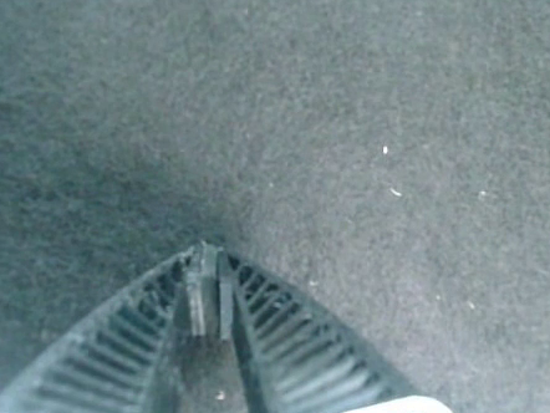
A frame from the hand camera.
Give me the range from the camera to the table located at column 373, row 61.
Seen from the camera, the table located at column 373, row 61 lies at a depth of 0.122 meters.
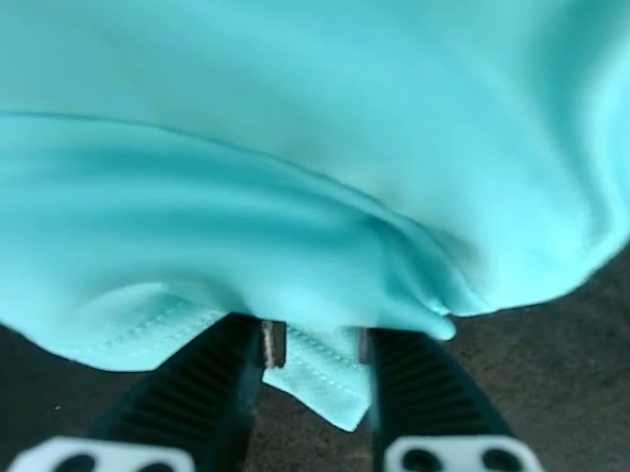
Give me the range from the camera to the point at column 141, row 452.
Seen from the camera, the point at column 141, row 452 lies at a depth of 0.075 meters.
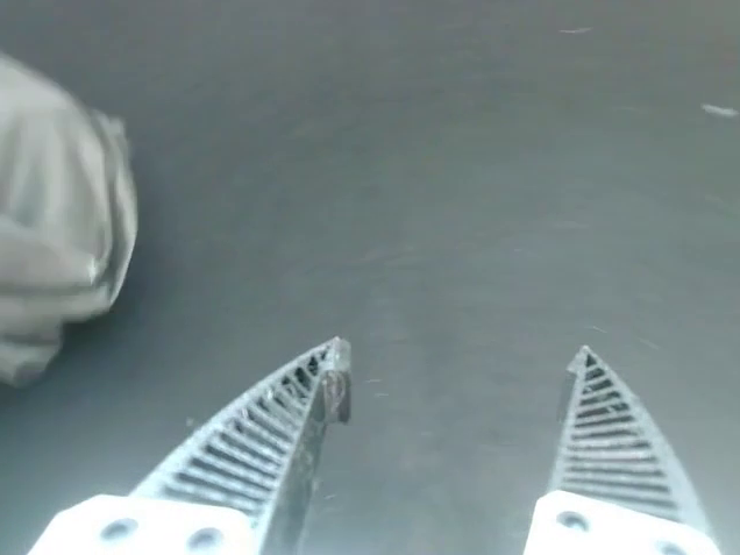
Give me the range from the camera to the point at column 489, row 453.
Seen from the camera, the point at column 489, row 453 lies at a depth of 0.285 meters.
